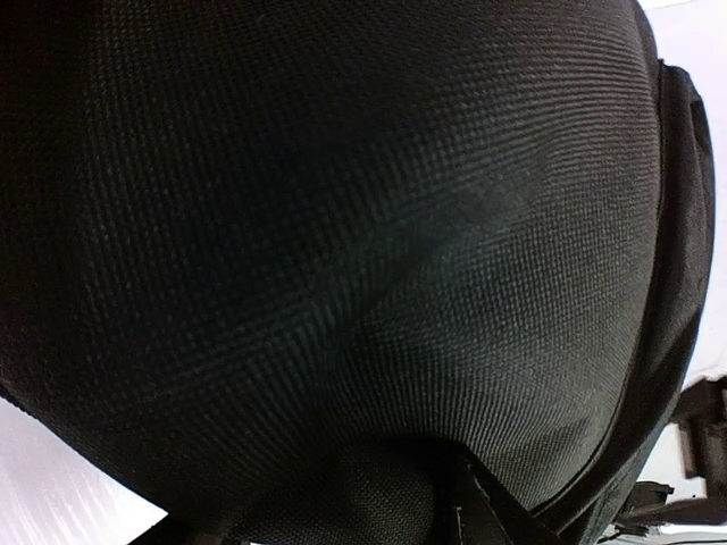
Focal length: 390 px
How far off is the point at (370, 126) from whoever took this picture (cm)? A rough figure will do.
6 cm

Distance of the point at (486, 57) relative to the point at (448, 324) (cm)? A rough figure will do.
6 cm

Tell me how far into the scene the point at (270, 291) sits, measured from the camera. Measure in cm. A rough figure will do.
6 cm

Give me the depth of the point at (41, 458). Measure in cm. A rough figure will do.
8 cm

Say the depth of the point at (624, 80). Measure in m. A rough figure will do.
0.09 m

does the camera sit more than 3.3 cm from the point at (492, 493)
yep

